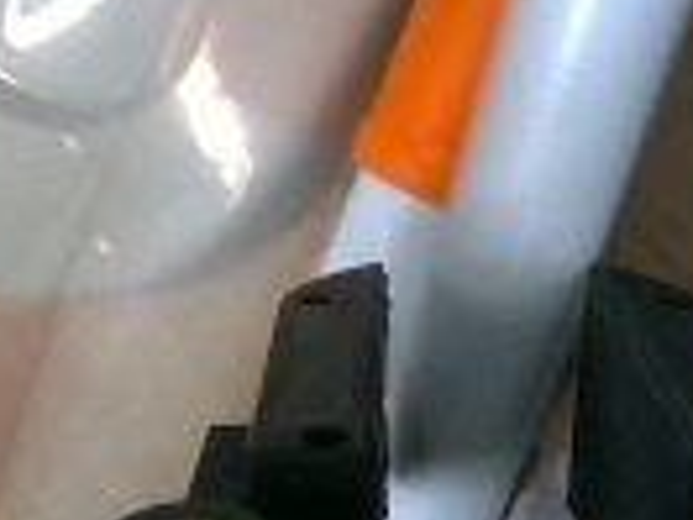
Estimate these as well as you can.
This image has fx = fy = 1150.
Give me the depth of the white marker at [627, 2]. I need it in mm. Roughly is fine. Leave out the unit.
105
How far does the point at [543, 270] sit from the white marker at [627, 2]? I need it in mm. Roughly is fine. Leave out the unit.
28
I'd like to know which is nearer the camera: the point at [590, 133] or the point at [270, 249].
point at [590, 133]
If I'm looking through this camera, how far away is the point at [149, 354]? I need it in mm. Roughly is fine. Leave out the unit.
147
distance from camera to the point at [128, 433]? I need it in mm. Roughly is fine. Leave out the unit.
149
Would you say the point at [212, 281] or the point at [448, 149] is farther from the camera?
point at [212, 281]
